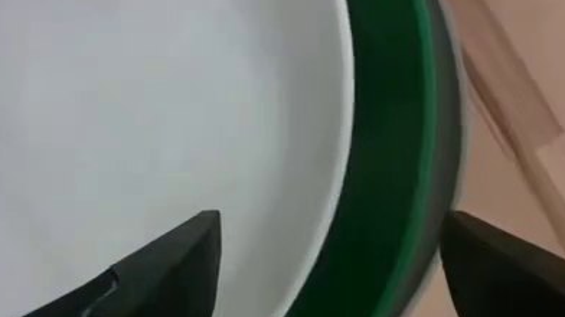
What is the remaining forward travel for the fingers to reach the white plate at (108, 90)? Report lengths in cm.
Around 9.3 cm
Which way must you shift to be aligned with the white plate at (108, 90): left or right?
Left
